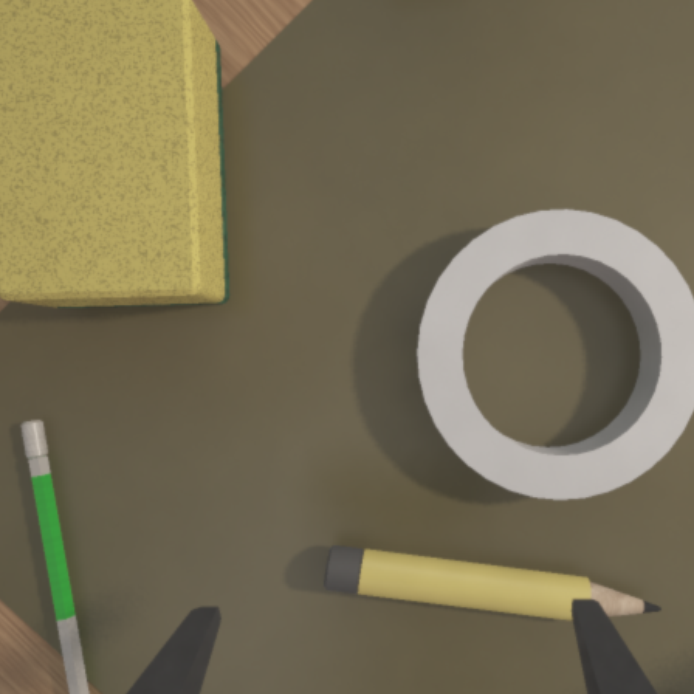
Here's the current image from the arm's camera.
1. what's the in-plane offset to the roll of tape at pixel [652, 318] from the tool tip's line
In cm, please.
Right by 9.2 cm, up by 1.6 cm.
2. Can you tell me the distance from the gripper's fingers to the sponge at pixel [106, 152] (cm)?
18.2 cm.
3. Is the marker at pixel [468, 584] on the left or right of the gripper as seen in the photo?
Right.
